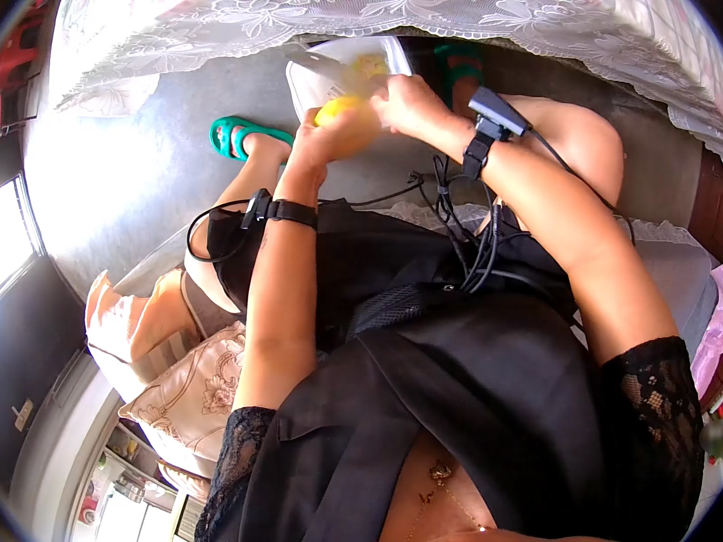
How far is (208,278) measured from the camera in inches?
13.34

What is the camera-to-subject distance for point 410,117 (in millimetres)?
293

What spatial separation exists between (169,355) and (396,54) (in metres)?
0.722

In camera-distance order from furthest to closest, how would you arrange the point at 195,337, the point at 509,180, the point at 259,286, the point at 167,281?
1. the point at 195,337
2. the point at 167,281
3. the point at 259,286
4. the point at 509,180

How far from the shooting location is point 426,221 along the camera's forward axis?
20.10 inches

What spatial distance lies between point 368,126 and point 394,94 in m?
0.090

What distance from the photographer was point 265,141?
0.621 metres

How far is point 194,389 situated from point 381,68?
76.7 centimetres

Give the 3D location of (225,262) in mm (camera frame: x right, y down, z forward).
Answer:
(-183, -11, 343)

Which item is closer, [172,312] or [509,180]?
[509,180]

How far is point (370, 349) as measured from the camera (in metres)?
0.222

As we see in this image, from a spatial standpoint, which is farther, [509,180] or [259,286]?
[259,286]

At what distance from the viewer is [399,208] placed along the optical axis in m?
0.547

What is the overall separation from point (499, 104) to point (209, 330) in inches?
24.80

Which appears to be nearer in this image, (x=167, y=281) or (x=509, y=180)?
(x=509, y=180)

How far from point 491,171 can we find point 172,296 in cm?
56.1

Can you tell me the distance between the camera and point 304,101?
0.454 meters

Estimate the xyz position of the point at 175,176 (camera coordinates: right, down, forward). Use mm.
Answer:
(-666, -337, 792)

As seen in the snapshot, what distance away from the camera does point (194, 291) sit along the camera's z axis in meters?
0.477

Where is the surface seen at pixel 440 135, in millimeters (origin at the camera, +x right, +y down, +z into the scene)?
(90, -153, 279)

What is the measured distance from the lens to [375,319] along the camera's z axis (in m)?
0.293

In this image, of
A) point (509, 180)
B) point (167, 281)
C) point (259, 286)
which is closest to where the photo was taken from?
point (509, 180)

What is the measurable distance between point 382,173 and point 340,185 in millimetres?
133
